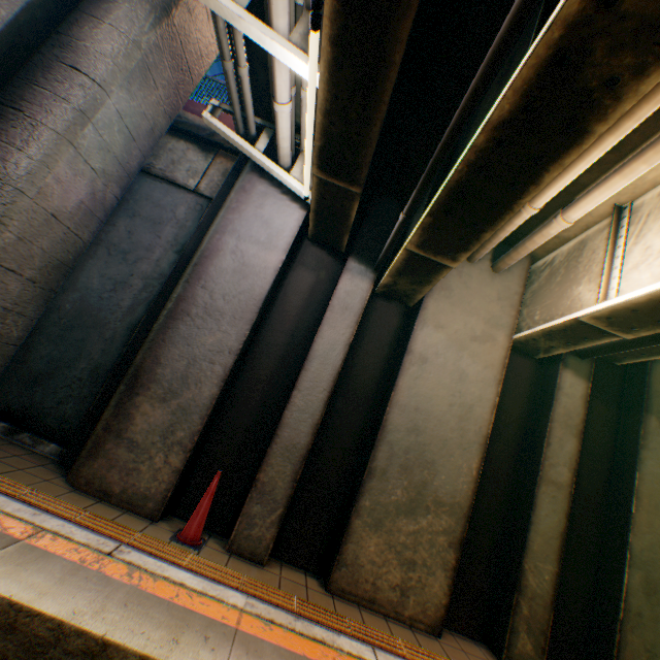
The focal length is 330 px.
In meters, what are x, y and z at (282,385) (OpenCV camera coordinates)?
(-0.73, 0.84, 5.03)

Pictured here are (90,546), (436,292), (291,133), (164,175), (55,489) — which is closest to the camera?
(90,546)

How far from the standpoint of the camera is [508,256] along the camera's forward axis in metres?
5.04

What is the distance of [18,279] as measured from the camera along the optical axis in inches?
154

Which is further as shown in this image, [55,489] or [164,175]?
[164,175]

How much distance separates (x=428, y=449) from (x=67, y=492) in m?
4.58

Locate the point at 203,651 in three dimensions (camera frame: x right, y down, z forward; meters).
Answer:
(-0.94, 2.40, 2.46)

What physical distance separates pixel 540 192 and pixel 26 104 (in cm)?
592

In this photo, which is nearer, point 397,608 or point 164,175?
point 397,608

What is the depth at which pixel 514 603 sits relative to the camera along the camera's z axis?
14.0ft

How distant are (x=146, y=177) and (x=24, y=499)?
540 centimetres

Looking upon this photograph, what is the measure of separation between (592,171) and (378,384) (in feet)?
12.6

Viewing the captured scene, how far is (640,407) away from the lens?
518 centimetres

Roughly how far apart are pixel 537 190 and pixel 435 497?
12.8ft

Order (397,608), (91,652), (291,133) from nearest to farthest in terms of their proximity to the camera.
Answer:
(91,652) < (397,608) < (291,133)

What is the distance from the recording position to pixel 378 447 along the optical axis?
15.1ft

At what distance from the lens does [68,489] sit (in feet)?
13.1

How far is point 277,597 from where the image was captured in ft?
11.5

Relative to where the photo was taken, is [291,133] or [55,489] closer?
[55,489]

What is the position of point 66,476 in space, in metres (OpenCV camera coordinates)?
(-3.44, 1.92, 4.30)

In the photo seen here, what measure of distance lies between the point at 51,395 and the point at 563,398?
25.9ft

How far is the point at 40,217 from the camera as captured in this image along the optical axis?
3867 mm

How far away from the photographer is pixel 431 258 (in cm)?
401
